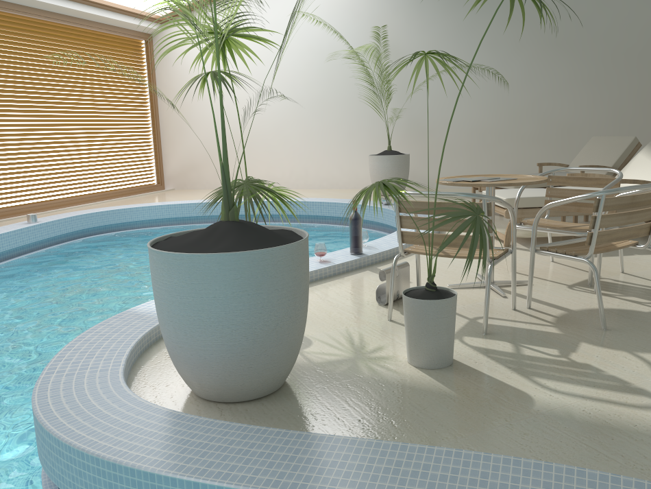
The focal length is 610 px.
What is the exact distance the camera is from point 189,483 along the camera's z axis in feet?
5.88

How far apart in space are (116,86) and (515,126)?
713 centimetres

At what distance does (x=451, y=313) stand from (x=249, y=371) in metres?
0.93

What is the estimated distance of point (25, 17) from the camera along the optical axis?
9.14 meters

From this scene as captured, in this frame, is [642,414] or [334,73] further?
[334,73]

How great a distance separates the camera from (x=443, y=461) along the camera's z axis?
6.00 feet

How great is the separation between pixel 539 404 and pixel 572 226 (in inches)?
84.2

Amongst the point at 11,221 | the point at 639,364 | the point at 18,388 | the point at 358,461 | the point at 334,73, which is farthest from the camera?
the point at 334,73

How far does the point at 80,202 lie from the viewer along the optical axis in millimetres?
9990

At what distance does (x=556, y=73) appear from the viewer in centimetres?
952

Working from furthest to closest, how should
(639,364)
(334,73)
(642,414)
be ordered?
(334,73)
(639,364)
(642,414)

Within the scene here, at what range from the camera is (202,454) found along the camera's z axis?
1921 mm

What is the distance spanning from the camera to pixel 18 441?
2742mm

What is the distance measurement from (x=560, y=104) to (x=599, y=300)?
23.9 ft

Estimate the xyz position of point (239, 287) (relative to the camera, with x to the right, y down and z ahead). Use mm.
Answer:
(-317, 156, 2240)

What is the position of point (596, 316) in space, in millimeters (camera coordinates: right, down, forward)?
(1500, 398, 3373)

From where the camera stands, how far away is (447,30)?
32.6 ft

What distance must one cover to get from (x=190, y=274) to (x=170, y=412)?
1.66ft

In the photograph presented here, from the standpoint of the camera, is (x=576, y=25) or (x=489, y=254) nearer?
(x=489, y=254)

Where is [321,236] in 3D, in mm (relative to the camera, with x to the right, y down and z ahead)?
(-48, -96, 7671)

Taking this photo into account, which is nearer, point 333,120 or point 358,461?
point 358,461

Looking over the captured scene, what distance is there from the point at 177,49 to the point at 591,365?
1062 centimetres

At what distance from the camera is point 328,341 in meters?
3.14
